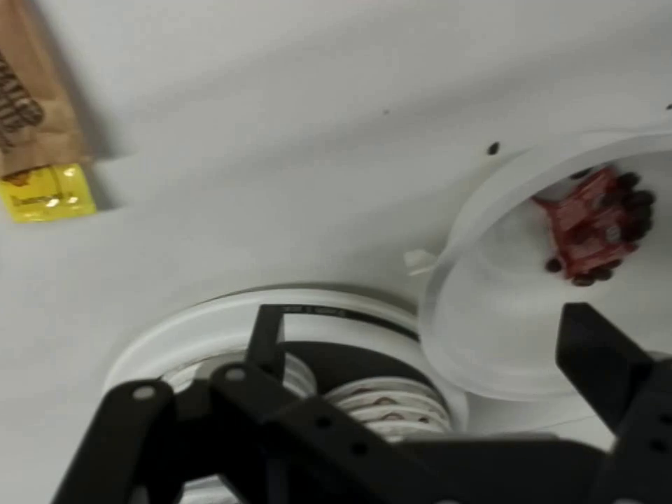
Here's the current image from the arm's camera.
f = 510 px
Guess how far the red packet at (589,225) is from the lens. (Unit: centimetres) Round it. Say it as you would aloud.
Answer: Twenty-five centimetres.
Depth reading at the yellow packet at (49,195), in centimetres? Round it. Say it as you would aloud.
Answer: Twenty-one centimetres.
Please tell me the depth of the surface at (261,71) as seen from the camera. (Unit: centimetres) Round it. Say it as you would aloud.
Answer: Twenty centimetres.
